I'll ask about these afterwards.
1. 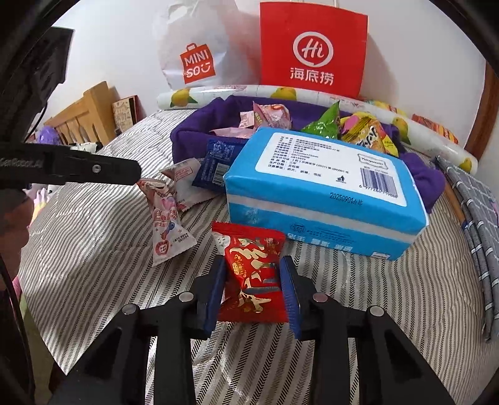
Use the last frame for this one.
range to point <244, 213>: 148 mm
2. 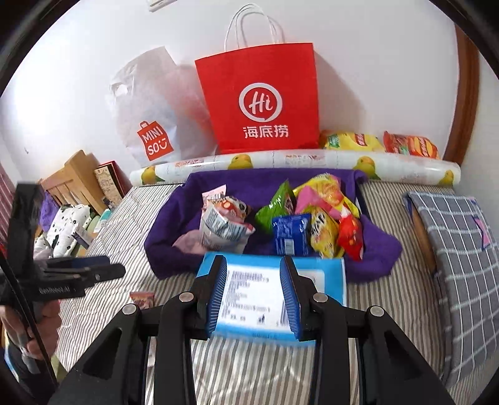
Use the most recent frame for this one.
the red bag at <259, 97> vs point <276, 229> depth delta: 69 mm
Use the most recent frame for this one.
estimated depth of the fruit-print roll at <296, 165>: 350 mm
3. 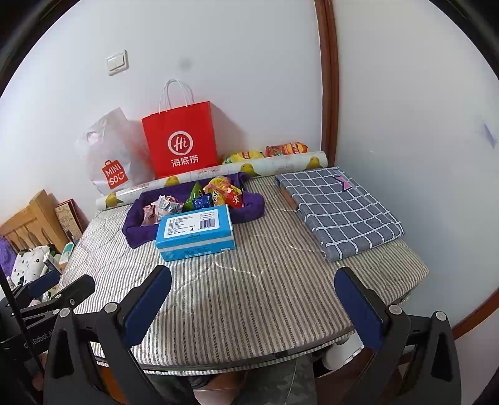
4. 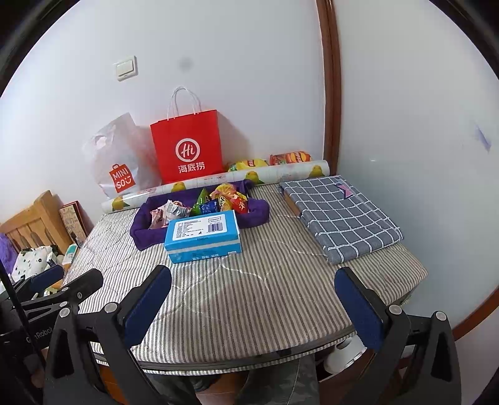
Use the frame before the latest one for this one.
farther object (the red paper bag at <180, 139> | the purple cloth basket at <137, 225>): the red paper bag
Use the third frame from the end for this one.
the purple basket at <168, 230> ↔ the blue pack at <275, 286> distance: 205 mm
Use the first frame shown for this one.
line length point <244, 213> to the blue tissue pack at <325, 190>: 63 mm
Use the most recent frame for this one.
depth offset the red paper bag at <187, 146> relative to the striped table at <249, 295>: 278 mm
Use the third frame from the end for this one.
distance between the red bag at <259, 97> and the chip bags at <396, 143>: 347 mm
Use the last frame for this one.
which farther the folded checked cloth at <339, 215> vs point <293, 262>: the folded checked cloth at <339, 215>
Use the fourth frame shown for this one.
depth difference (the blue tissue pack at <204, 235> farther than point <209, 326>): 106 mm
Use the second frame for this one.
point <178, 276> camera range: 262 mm
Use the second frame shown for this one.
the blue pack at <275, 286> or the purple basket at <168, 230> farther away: the purple basket
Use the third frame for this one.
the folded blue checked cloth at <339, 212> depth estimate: 423 mm
